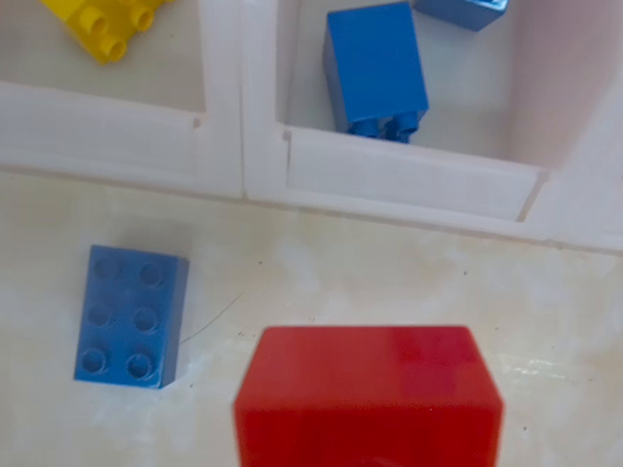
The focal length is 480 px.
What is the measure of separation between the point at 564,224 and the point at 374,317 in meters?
0.085

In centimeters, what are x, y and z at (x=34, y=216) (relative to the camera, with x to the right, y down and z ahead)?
(-11.1, -0.5, 21.1)

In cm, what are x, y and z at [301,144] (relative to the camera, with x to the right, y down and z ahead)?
(-0.2, -2.7, 16.8)

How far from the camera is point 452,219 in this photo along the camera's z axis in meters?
0.179

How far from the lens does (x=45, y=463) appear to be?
197 mm

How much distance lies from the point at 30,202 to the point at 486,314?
7.77 inches

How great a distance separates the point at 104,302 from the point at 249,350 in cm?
5.7

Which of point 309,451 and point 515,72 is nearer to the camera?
point 309,451

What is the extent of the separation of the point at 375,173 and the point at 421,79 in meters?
0.040

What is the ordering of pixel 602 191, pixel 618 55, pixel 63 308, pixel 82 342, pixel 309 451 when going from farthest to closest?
pixel 63 308 > pixel 82 342 > pixel 602 191 > pixel 618 55 > pixel 309 451

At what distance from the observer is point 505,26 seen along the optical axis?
22.0cm

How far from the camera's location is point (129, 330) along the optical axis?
185mm

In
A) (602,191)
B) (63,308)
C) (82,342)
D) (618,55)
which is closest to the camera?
(618,55)

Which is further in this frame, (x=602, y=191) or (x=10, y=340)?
(x=10, y=340)

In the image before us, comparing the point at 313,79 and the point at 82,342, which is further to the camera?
the point at 313,79

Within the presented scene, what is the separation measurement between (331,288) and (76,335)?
10.5 cm

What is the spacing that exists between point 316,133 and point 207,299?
0.083 metres

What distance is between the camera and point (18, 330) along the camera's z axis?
0.670 feet

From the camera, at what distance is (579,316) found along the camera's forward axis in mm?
206

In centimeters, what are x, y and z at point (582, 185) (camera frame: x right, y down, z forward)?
(9.7, -1.6, 16.3)

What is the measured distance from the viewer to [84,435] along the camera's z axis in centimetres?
19.8

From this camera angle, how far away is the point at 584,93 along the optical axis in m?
0.150

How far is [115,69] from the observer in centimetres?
21.7
